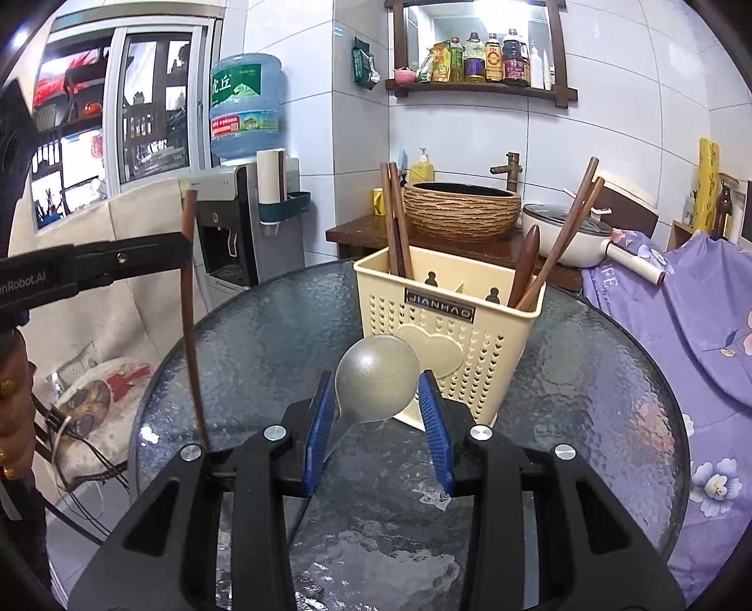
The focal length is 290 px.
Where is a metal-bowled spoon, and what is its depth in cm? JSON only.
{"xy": [377, 374], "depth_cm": 11.7}
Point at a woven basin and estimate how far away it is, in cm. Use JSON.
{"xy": [468, 213], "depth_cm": 72.4}
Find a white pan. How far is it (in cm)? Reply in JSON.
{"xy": [591, 245], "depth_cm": 56.3}
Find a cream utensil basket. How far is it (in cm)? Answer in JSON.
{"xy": [471, 340], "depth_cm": 19.0}
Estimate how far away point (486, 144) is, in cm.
95.4
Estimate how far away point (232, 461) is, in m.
0.066
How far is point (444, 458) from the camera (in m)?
0.072
